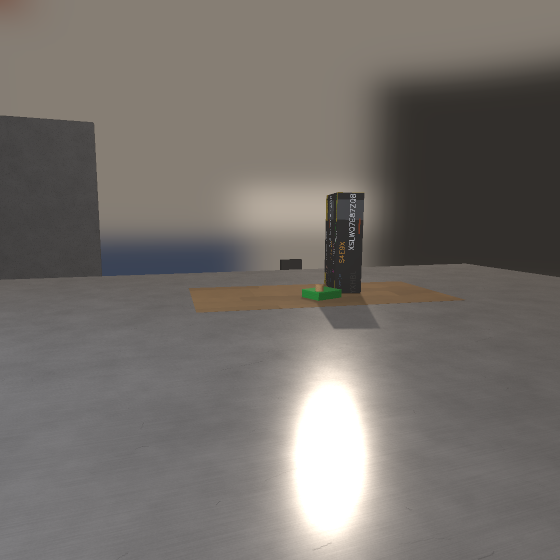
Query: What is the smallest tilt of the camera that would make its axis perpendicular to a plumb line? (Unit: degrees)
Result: 8
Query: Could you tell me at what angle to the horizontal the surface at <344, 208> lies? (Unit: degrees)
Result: 90
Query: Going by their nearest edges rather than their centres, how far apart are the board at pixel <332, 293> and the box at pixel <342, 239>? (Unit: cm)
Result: 1.9
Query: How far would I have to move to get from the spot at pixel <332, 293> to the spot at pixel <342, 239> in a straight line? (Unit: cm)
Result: 11.8
